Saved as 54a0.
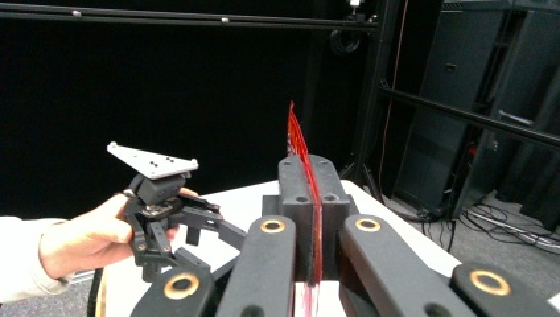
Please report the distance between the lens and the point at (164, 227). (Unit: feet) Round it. 1
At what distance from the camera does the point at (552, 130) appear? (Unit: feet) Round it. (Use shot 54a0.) 5
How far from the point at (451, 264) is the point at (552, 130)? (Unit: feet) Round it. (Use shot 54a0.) 6
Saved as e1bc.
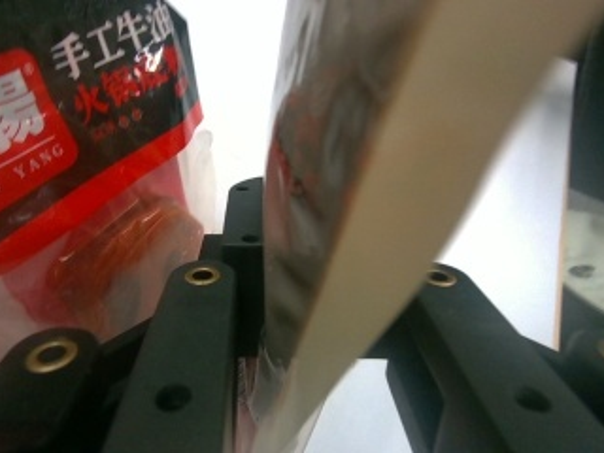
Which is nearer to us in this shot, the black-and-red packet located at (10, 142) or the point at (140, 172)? black-and-red packet located at (10, 142)
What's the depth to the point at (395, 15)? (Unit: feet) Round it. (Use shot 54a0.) 4
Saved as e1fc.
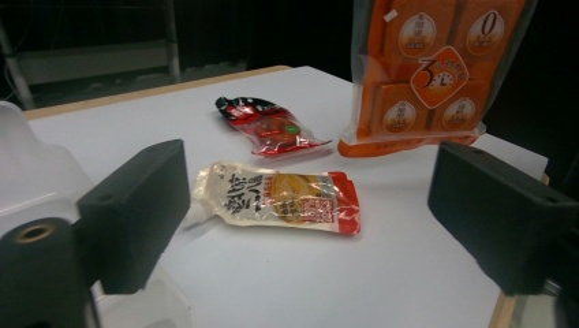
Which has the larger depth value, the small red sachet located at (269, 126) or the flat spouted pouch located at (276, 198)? small red sachet
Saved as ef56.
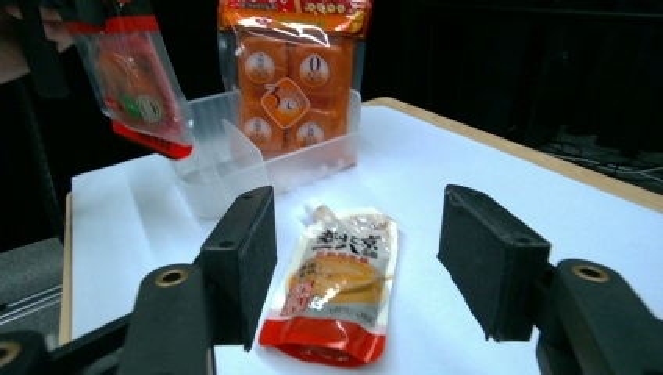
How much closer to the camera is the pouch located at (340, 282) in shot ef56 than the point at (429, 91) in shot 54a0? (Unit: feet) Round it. 4
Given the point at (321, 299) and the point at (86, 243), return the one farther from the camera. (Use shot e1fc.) point at (321, 299)
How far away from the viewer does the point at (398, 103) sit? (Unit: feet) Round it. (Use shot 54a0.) 5
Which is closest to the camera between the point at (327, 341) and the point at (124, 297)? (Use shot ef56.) point at (327, 341)
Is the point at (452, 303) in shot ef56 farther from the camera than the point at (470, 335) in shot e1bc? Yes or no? yes
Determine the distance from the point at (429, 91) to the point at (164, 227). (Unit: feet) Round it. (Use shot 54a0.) 5
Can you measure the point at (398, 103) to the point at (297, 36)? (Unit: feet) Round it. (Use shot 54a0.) 2
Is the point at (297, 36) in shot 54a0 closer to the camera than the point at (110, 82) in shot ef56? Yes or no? no
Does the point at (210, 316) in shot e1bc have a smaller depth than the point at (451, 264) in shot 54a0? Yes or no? yes
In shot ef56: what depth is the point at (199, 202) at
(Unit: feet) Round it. 1
